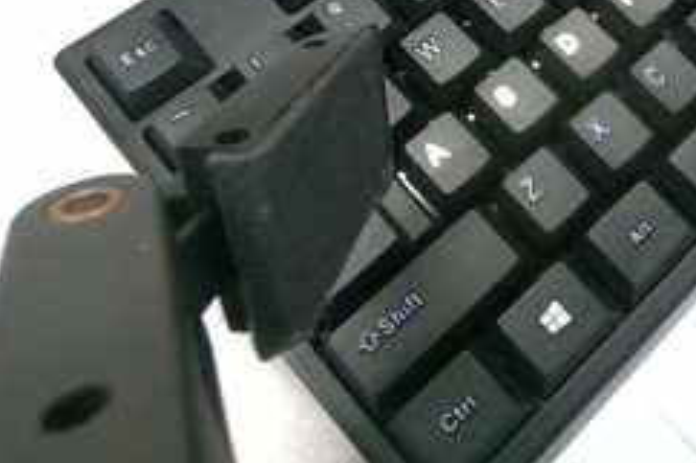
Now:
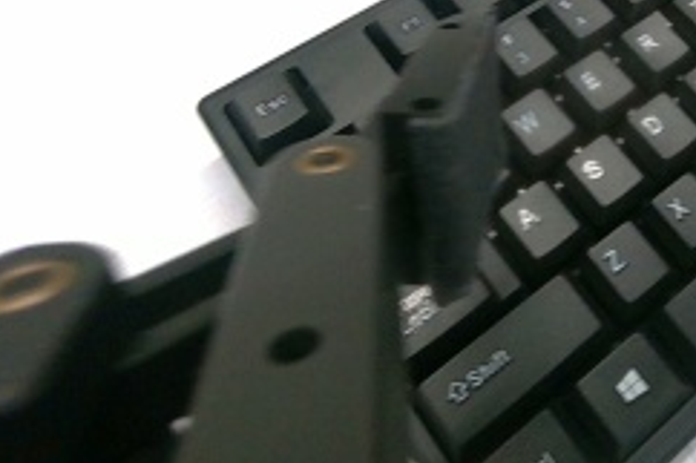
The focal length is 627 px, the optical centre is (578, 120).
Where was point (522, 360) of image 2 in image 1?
[436, 303]
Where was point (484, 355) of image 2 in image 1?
[395, 300]
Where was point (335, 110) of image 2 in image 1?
[214, 54]
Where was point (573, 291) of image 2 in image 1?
[488, 226]
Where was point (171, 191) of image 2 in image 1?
[43, 157]
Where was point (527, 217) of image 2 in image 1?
[435, 152]
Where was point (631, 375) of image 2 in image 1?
[554, 307]
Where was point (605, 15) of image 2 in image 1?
out of view
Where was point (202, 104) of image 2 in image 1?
[59, 58]
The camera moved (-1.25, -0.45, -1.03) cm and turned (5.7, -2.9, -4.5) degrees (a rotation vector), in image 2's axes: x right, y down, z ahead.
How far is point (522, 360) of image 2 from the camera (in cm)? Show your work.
Match in image 1: (436, 303)
Lens distortion: small
Without the rotation = (436, 303) rotated by (-5.7, 2.9, 4.5) degrees = (448, 360)
Parallax in x = 448 - 522 = -74 px
Pixels from centre = 448 - 578 = -130 px
Depth = (focal length * move right - pixels from centre * move ahead) / parallax = (627 * (-1.25) - (-130) * (-1.03)) / (-74) = (-783.75 - 133.9) / (-74) = -917.65 / (-74) = 12.4 cm
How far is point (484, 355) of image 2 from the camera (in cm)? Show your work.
Match in image 1: (395, 300)
Lens distortion: small
Without the rotation = (395, 300) rotated by (-5.7, 2.9, 4.5) degrees = (407, 352)
Parallax in x = 407 - 484 = -77 px
Pixels from centre = 407 - 578 = -171 px
Depth = (focal length * move right - pixels from centre * move ahead) / parallax = (627 * (-1.25) - (-171) * (-1.03)) / (-77) = (-783.75 - 176.13) / (-77) = -959.88 / (-77) = 12.5 cm
